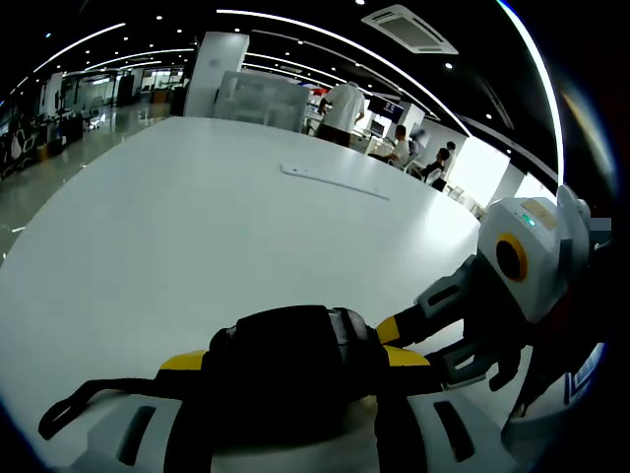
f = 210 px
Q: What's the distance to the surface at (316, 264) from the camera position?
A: Maybe 225 mm.
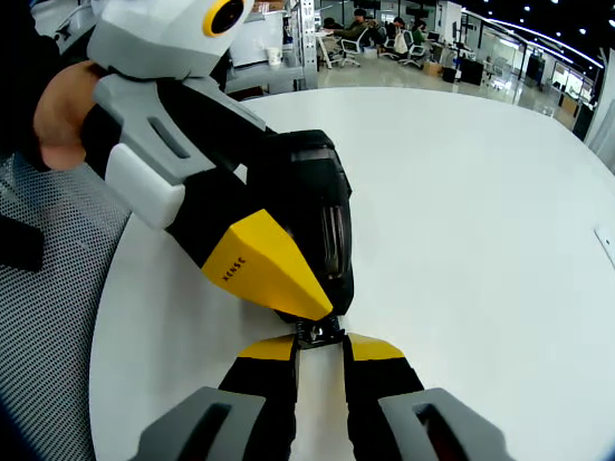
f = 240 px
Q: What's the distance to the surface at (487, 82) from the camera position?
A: Maybe 2978 mm.
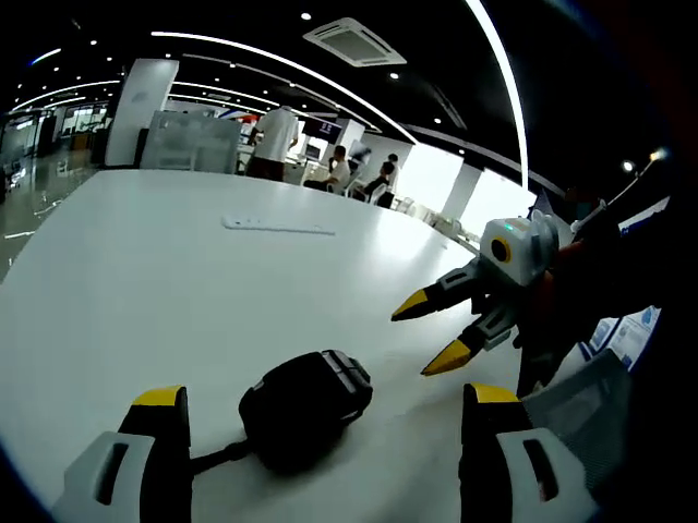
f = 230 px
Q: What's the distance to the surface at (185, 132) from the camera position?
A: Maybe 739 mm.
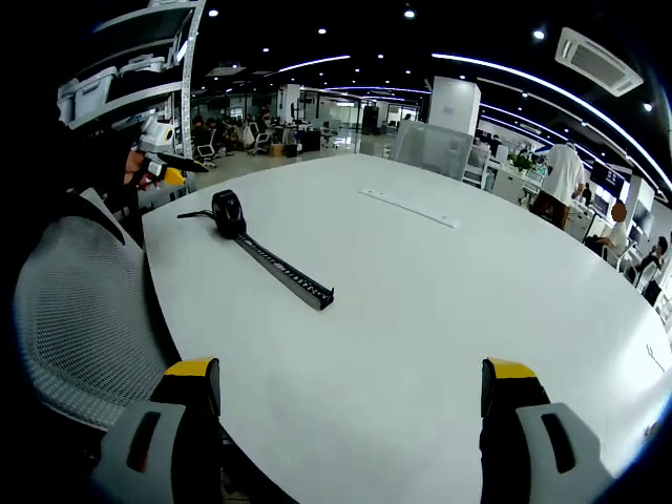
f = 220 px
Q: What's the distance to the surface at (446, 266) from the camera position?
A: Maybe 385 mm.
